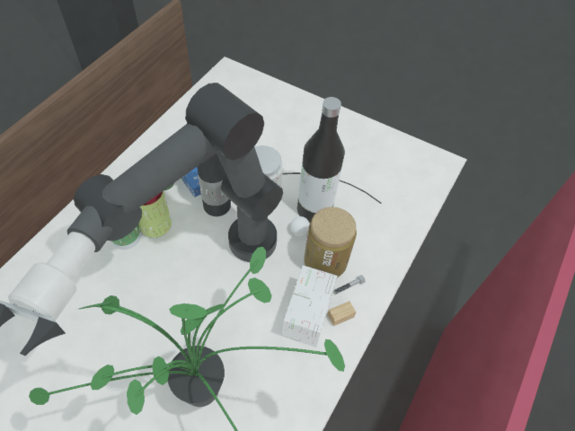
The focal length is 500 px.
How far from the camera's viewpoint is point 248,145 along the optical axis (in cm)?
68.7

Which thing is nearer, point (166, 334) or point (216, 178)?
point (166, 334)

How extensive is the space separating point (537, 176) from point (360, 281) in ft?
5.135

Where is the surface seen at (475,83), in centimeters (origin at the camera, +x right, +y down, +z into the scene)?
(93.0, -65.6, 251.5)

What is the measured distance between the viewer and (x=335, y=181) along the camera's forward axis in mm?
946

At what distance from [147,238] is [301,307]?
361 millimetres

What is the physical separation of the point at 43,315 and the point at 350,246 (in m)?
0.507

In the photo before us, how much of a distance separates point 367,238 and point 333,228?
17.5 centimetres

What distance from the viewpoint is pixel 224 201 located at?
101.0cm

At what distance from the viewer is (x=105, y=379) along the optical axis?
66.3 centimetres

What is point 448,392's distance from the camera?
112.6cm

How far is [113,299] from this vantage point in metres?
0.599

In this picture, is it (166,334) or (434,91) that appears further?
(434,91)

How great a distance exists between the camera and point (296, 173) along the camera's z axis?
1.116 metres

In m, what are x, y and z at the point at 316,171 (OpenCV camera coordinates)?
(0.053, -0.081, 0.907)

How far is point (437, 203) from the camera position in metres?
1.091

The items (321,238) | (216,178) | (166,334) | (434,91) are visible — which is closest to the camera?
(166,334)
